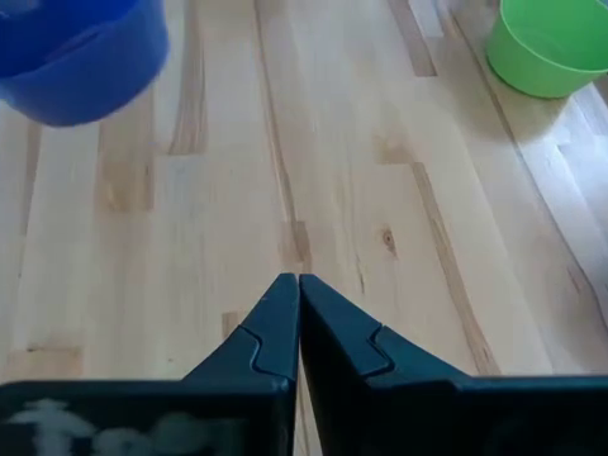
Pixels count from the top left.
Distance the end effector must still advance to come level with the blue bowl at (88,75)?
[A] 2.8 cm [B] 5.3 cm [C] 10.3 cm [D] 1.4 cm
C
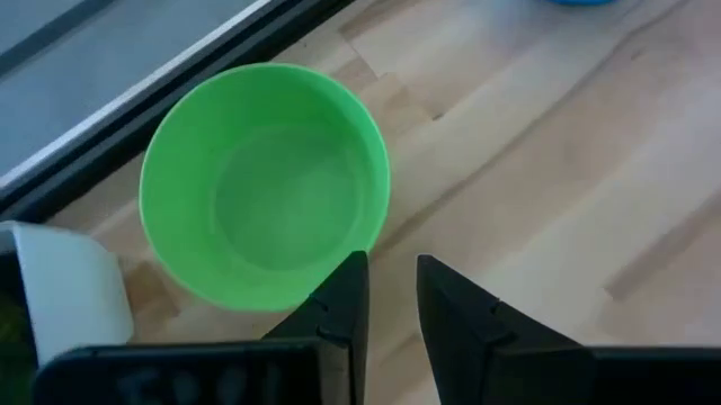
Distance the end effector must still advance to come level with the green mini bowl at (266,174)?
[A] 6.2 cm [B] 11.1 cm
B
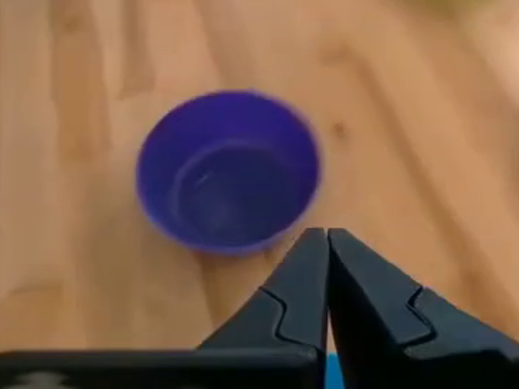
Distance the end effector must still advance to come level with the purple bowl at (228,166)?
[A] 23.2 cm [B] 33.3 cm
A
